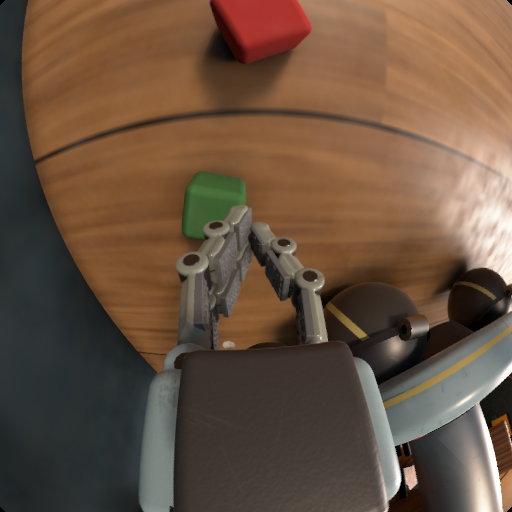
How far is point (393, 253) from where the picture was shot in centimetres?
29.9

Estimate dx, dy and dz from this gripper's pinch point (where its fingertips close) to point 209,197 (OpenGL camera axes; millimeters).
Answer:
(-35, 38, -29)

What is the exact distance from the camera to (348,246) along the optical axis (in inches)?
11.23

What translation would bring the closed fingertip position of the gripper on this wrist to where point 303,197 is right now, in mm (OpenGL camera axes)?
(58, 56, -92)

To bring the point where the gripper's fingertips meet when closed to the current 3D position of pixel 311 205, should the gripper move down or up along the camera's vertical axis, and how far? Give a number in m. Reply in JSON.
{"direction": "up", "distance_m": 0.048}

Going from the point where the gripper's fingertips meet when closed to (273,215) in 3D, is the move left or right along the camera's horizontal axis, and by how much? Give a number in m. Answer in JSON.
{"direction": "right", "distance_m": 0.024}

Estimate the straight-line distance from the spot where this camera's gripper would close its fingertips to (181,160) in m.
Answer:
0.128

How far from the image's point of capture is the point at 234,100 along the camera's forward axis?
16.7 centimetres

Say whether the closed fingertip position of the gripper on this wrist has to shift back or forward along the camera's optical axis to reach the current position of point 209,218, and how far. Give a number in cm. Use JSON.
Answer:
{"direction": "forward", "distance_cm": 4.1}

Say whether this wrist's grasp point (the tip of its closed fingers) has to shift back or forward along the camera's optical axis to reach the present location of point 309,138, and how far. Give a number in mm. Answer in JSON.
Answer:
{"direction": "forward", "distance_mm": 49}

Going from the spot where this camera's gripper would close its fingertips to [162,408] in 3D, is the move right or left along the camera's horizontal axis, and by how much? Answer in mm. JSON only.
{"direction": "left", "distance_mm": 20}

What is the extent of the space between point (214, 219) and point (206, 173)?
53mm

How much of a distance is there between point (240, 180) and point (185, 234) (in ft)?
0.250

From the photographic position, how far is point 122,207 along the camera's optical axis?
22.7 cm

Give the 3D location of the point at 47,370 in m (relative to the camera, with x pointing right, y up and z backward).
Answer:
(-0.293, -0.161, -0.169)

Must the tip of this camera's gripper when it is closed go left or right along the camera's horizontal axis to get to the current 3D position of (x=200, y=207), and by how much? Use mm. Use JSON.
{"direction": "left", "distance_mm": 44}

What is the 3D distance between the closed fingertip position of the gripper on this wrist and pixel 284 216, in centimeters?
11.8

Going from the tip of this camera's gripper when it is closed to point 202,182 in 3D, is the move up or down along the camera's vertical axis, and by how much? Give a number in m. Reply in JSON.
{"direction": "up", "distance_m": 0.053}

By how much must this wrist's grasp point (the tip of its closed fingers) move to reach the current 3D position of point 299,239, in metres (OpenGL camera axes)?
(0.060, 0.010, -0.128)

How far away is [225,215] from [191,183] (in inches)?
1.63
